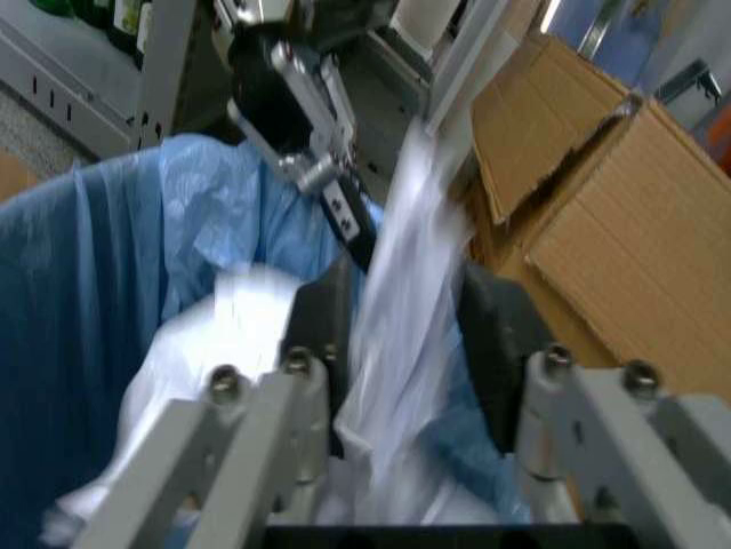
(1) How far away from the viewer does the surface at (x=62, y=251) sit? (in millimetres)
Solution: It's about 166 millimetres away.
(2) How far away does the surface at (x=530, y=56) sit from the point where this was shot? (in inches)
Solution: Somewhere near 25.0 inches.
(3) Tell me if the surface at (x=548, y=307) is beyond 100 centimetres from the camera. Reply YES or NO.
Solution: NO
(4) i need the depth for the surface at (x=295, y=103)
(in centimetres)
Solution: Close to 17.8 centimetres.
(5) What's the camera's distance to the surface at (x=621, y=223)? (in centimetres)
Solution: 41.0 centimetres from the camera.
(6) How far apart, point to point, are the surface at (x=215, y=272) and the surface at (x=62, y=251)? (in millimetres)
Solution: It comes to 68 millimetres.
